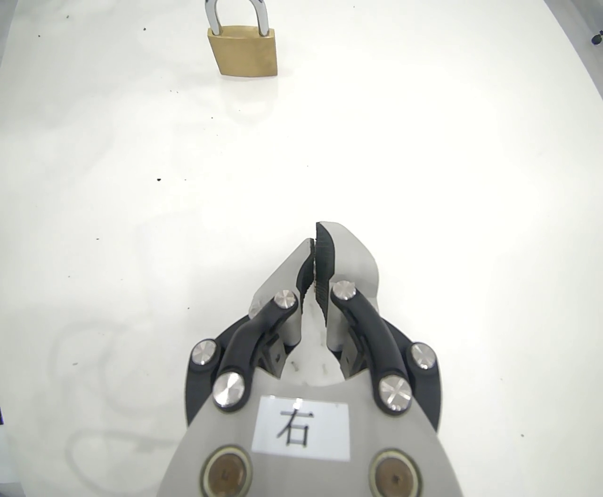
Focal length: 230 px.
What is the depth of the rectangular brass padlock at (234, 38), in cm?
15.8
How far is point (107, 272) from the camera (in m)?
0.143
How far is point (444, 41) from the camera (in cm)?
19.3
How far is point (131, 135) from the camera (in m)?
0.162
